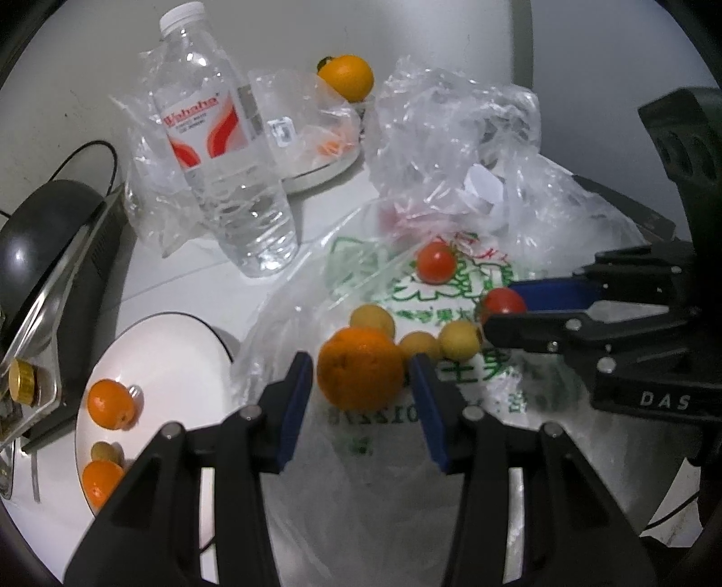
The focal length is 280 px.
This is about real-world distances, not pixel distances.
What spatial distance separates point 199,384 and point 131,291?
0.199 metres

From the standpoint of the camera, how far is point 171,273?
25.2cm

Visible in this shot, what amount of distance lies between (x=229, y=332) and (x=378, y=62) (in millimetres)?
560

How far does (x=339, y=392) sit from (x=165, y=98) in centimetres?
19.7

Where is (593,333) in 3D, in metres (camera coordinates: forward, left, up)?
(0.075, -0.088, -0.016)

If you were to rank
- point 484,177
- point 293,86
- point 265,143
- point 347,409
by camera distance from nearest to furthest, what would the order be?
point 347,409, point 265,143, point 484,177, point 293,86

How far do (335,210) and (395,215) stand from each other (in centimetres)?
11.1

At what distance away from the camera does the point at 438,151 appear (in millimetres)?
177

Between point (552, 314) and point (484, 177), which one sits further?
point (484, 177)

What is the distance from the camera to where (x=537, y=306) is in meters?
0.132

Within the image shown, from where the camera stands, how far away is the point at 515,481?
0.330 feet

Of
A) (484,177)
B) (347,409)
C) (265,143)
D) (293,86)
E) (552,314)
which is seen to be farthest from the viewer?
(293,86)

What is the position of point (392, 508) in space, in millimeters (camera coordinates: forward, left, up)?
(105, -16, -107)

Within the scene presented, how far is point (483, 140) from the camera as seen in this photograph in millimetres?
178

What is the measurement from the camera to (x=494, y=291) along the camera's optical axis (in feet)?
0.447

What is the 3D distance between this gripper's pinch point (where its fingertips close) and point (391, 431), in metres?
0.043

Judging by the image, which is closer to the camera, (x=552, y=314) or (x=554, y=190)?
(x=552, y=314)

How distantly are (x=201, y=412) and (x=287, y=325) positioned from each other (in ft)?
0.284

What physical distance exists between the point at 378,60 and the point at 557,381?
23.60 inches

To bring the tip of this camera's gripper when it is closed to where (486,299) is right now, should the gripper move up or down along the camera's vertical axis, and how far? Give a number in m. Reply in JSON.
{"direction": "up", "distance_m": 0.031}

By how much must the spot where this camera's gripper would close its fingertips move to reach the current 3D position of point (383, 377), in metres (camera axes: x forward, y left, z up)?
(-0.011, -0.011, -0.004)

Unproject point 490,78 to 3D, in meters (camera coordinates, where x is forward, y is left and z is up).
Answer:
(0.513, -0.354, 0.572)

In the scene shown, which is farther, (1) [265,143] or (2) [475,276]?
(2) [475,276]

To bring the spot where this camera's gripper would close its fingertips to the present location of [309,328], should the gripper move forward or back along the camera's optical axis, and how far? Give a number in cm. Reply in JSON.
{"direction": "forward", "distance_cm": 2.8}

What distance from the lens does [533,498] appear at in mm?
46

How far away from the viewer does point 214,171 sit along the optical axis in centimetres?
14.8

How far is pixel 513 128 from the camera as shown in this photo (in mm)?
160
